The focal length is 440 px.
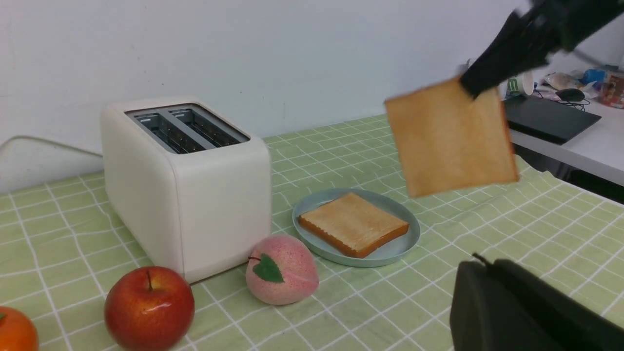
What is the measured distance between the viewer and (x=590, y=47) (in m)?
1.725

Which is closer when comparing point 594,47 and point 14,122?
point 14,122

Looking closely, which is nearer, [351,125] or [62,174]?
[62,174]

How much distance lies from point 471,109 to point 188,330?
36.9cm

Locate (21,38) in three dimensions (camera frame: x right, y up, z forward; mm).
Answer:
(-406, 198, 610)

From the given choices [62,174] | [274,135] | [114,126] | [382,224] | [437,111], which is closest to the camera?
[437,111]

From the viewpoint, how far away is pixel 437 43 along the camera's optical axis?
1182mm

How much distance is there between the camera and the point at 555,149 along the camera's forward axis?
1133 mm

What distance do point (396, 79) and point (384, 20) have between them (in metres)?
0.168

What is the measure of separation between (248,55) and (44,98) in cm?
34.9

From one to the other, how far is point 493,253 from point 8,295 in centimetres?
61.0

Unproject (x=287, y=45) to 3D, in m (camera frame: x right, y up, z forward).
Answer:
(-0.054, 0.271, 0.883)

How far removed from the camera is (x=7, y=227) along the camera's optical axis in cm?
57.6

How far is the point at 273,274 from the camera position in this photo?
46.4 centimetres

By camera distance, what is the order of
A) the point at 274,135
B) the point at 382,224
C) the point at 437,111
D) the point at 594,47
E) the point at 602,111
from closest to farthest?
1. the point at 437,111
2. the point at 382,224
3. the point at 274,135
4. the point at 602,111
5. the point at 594,47

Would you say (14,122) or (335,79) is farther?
(335,79)

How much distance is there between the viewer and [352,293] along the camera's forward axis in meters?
0.533

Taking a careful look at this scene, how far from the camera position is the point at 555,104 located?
1.406m

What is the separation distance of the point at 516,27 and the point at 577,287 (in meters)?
0.374

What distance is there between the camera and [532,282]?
0.332 feet

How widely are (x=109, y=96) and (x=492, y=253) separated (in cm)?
64.1

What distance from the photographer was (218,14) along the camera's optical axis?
0.767 m

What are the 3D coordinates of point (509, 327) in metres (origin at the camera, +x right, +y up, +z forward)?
(0.038, -0.029, 0.087)
